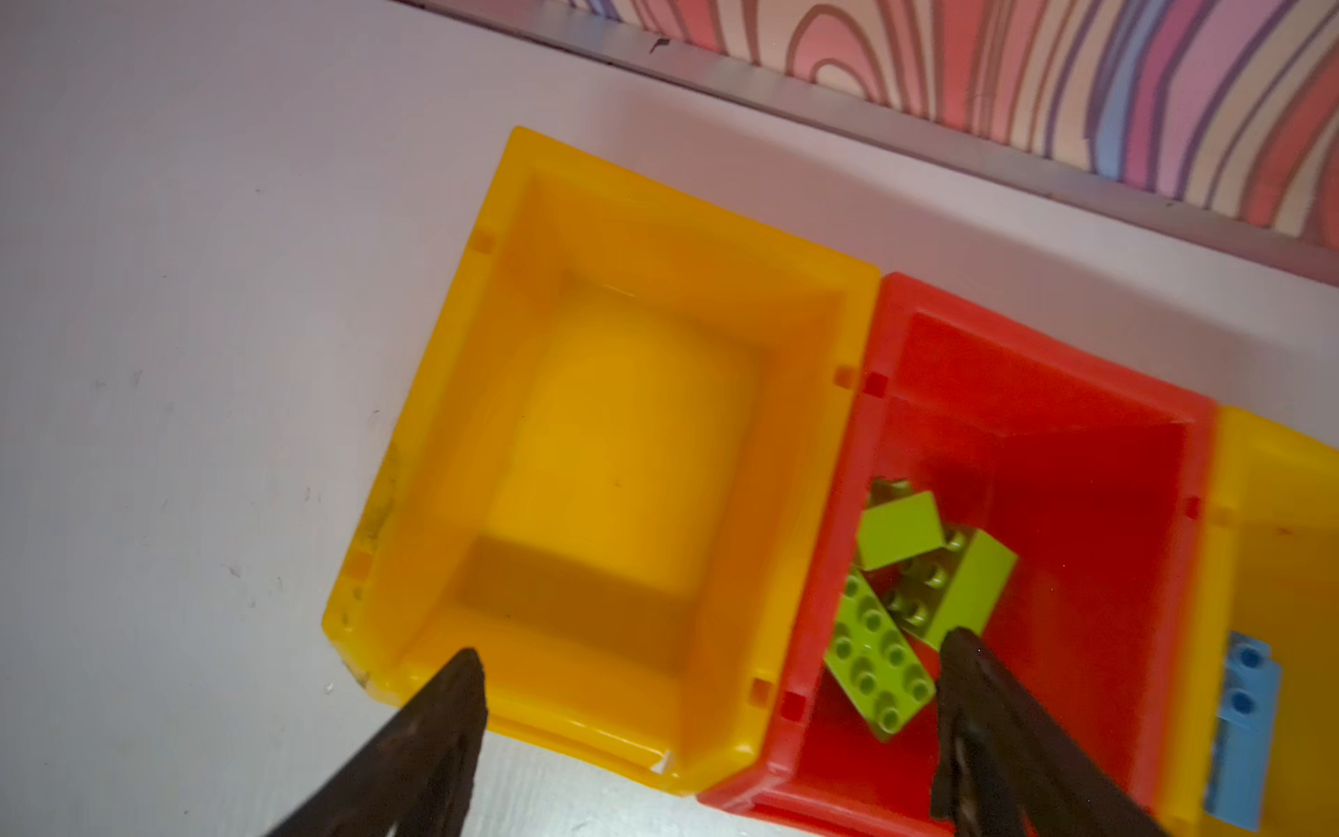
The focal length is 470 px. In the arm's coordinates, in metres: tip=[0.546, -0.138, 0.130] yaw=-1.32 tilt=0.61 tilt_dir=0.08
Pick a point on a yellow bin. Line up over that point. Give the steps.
Yellow bin: at (588, 530)
Spot straight below the gripper: (637, 575)
Offset right in the image ≈ -0.022 m
Offset up in the image ≈ 0.018 m
Image right, in the arm's axes = (cos(yaw), sin(yaw)) = (cos(-1.32), sin(-1.32)) = (0.248, -0.969)
Image up, in the arm's axes = (-sin(yaw), cos(yaw)) = (0.969, 0.248)
Move = offset right × image right + offset up × image up = -0.022 × (0.248, -0.969) + 0.018 × (0.969, 0.248) = (0.012, 0.026) m
Target = tip + move = (0.546, -0.138) + (0.012, 0.026) = (0.558, -0.112) m
Length of the move = √(0.012² + 0.026²) = 0.029 m
Lined up before moving (within 0.02 m)? 0.029 ≥ 0.02, so no
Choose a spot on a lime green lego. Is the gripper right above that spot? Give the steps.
Lime green lego: at (872, 660)
Spot straight below the gripper: (637, 575)
Offset right in the image ≈ 0.087 m
Offset up in the image ≈ -0.026 m
Image right, in the arm's axes = (cos(yaw), sin(yaw)) = (cos(-1.32), sin(-1.32)) = (0.248, -0.969)
Image up, in the arm's axes = (-sin(yaw), cos(yaw)) = (0.969, 0.248)
Move = offset right × image right + offset up × image up = 0.087 × (0.248, -0.969) + (-0.026) × (0.969, 0.248) = (-0.004, -0.091) m
Target = tip + move = (0.546, -0.138) + (-0.004, -0.091) = (0.542, -0.229) m
Length of the move = √((-0.004)² + (-0.091)²) = 0.091 m
Lined up (within 0.02 m)? 0.091 ≥ 0.02, so no
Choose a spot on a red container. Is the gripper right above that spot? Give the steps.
Red container: at (1057, 451)
Spot straight below the gripper: (637, 575)
Offset right in the image ≈ 0.172 m
Offset up in the image ≈ 0.048 m
Image right, in the arm's axes = (cos(yaw), sin(yaw)) = (cos(-1.32), sin(-1.32)) = (0.248, -0.969)
Image up, in the arm's axes = (-sin(yaw), cos(yaw)) = (0.969, 0.248)
Move = offset right × image right + offset up × image up = 0.172 × (0.248, -0.969) + 0.048 × (0.969, 0.248) = (0.089, -0.155) m
Target = tip + move = (0.546, -0.138) + (0.089, -0.155) = (0.635, -0.293) m
Length of the move = √(0.089² + (-0.155)²) = 0.179 m
Lined up (within 0.02 m)? 0.179 ≥ 0.02, so no
